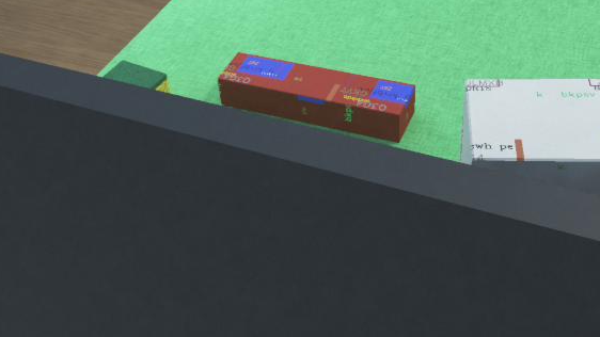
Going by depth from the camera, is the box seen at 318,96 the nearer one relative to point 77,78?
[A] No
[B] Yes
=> A
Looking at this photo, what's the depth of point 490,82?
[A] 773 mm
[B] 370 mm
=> B
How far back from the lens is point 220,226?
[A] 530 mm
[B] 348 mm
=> B
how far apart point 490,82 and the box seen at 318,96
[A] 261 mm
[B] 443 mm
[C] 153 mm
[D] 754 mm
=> B
